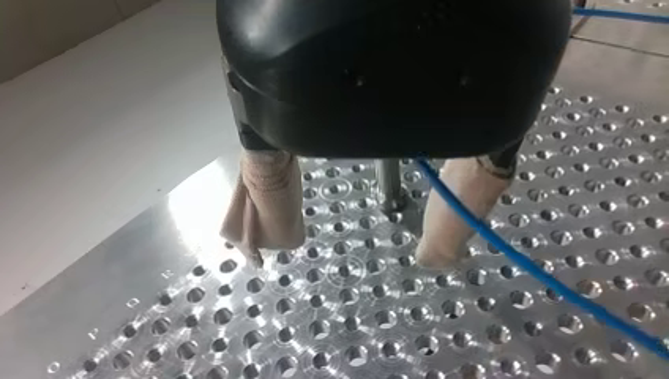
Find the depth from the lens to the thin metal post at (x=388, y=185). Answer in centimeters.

The distance from the camera to the thin metal post at (x=388, y=185) is 23.8 centimeters.

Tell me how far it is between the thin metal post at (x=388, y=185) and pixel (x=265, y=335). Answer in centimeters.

The 3D distance between the thin metal post at (x=388, y=185) and pixel (x=265, y=335) comes to 9.2 centimeters.

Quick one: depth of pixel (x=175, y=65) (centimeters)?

Measured from the camera, pixel (x=175, y=65) is 189.0 centimeters away.

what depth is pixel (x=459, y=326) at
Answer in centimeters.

Pixel (x=459, y=326) appears at a camera distance of 19.5 centimeters.

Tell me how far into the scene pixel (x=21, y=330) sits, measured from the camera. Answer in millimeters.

Pixel (x=21, y=330) lies at roughly 223 millimeters from the camera.

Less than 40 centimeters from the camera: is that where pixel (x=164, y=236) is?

yes

